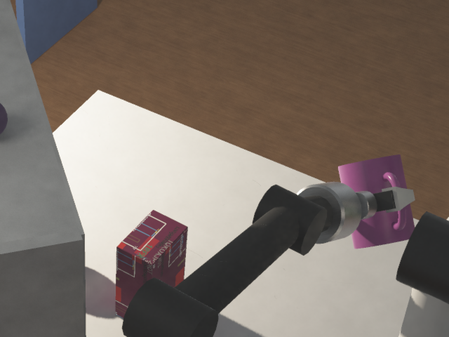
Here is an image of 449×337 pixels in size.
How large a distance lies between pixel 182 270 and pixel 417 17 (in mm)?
2596

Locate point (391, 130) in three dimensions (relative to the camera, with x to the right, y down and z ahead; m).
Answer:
(0.550, -0.124, 3.547)

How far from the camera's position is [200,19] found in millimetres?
3939

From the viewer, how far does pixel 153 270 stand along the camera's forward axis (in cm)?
159.0

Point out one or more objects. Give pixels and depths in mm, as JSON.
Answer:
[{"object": "mug", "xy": [373, 182], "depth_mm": 1399}]

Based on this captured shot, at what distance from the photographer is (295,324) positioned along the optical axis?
171.7 centimetres

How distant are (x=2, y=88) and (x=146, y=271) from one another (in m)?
0.55

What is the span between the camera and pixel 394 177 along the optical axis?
1.38m

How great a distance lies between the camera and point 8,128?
3.480 feet

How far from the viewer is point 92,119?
6.731 feet

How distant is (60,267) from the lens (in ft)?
3.19

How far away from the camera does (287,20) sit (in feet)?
13.06

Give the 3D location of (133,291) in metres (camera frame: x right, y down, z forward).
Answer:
(-0.138, 0.187, 1.638)

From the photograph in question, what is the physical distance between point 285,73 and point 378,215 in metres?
2.37

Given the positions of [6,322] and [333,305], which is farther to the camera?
[333,305]

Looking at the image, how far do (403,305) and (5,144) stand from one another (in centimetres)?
91.6

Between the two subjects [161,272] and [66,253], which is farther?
[161,272]

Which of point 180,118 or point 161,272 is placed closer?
point 161,272
